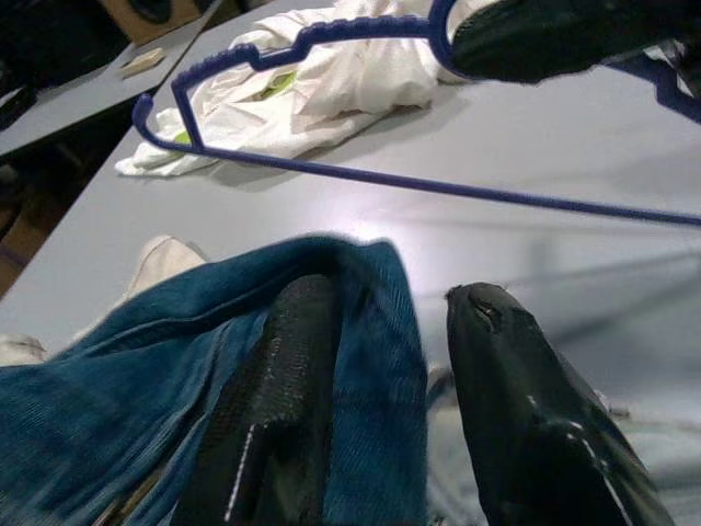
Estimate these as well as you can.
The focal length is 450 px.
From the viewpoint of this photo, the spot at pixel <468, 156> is 34.6 cm away.
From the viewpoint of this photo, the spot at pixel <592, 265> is 24.4 cm away.
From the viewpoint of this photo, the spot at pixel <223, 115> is 48.7 cm away.
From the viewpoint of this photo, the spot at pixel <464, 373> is 8.3 cm away.
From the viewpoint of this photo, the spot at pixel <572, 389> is 6.3 cm away.
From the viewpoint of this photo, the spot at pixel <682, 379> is 19.3 cm away.
